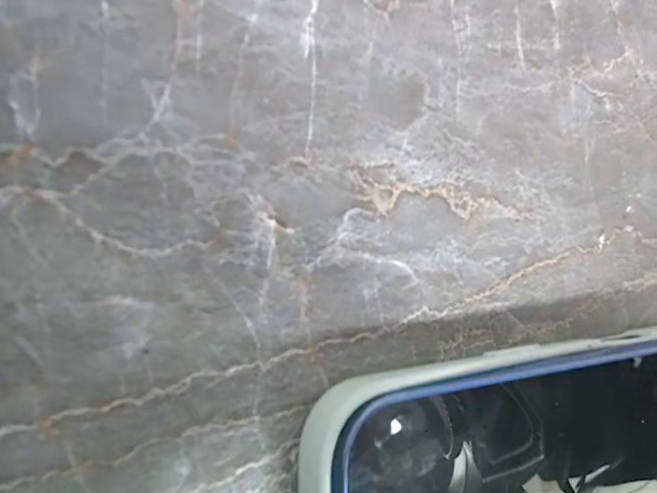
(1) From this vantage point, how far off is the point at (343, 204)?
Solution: 13.2 cm
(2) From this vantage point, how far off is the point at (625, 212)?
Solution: 17.7 cm
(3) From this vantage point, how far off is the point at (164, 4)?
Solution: 11.5 cm
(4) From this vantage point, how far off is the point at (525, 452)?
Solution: 13.8 cm
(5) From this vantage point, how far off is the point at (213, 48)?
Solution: 11.9 cm
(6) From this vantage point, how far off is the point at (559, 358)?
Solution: 14.5 cm
